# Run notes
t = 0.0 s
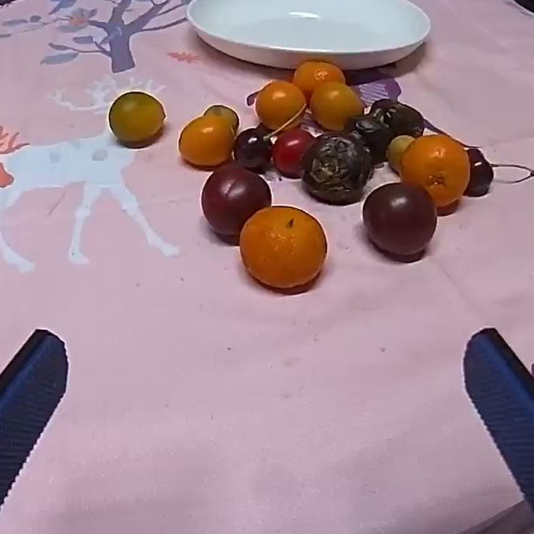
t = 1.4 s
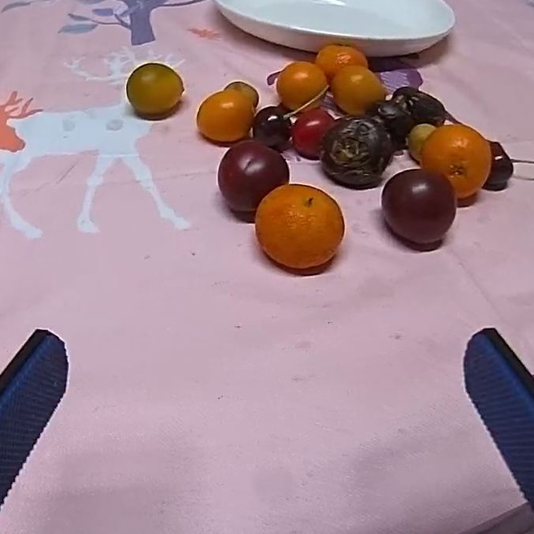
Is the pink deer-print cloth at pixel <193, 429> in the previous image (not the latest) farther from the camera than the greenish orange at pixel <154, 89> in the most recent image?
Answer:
No.
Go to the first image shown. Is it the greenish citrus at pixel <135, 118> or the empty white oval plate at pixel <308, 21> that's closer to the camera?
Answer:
The greenish citrus.
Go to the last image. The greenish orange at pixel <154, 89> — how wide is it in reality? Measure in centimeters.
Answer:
4.3 centimeters.
